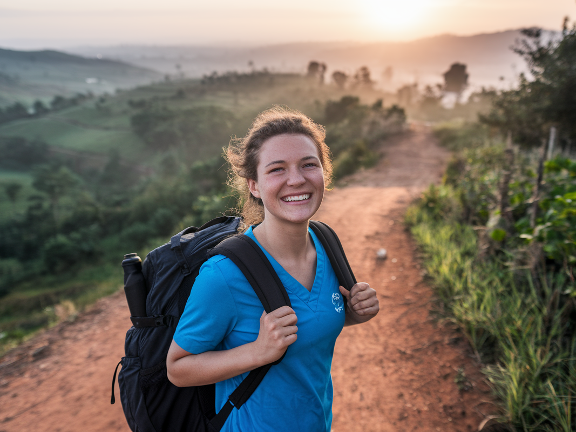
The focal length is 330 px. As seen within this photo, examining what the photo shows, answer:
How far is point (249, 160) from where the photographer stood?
61.3 inches

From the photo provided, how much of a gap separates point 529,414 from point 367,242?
4602 mm

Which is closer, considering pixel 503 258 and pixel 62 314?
pixel 503 258

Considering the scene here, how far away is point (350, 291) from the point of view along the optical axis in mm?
1514

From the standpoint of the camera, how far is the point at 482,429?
277 centimetres

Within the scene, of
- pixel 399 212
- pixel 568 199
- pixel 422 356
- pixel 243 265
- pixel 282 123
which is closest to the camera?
pixel 243 265

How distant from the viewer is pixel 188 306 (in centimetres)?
119

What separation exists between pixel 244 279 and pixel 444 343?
3.59m

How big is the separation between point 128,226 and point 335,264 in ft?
108

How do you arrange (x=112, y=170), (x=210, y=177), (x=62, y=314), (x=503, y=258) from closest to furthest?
(x=503, y=258)
(x=62, y=314)
(x=210, y=177)
(x=112, y=170)

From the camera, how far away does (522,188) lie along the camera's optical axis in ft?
15.8

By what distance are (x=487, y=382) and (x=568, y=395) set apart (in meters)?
0.67

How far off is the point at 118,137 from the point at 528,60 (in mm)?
84059

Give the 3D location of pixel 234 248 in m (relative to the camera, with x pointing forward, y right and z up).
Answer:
(1.27, -0.21, -0.12)

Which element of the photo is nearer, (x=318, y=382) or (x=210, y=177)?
(x=318, y=382)

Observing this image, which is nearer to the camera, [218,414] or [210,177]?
[218,414]

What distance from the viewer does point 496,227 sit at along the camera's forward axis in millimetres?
4447

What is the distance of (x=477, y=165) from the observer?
8.71m

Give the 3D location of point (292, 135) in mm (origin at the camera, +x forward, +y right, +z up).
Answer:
(1465, 18, 358)

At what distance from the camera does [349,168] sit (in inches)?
617

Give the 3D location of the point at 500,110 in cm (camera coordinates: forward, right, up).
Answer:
(1512, 955, 474)

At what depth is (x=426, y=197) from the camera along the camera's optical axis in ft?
27.7

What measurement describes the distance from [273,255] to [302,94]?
81267 mm
